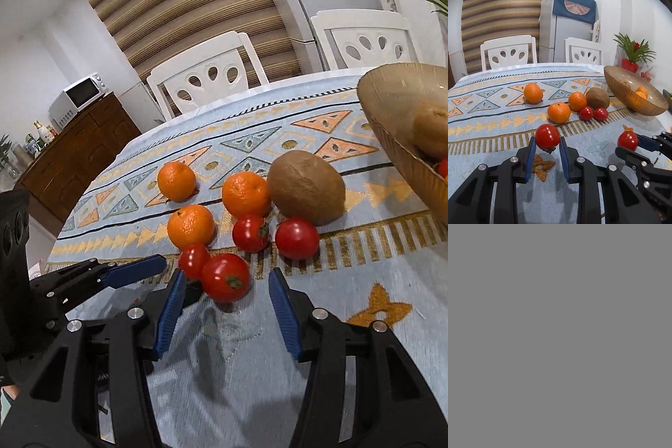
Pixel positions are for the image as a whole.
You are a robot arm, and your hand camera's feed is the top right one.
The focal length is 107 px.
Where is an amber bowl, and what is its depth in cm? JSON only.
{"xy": [631, 101], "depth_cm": 19.8}
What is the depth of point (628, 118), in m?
0.214
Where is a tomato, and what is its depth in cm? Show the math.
Position in the image: (547, 137)
Opposite edges: (536, 130), (558, 144)
Apparent size = sqrt((558 - 536)**2 + (144 - 130)**2) = 26 px
Actual size ~ 2.8 cm
Depth = focal length * actual size / apparent size = 107 * 2.8 / 26 = 11.5 cm
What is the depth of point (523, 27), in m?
1.226
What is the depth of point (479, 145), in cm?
14.6
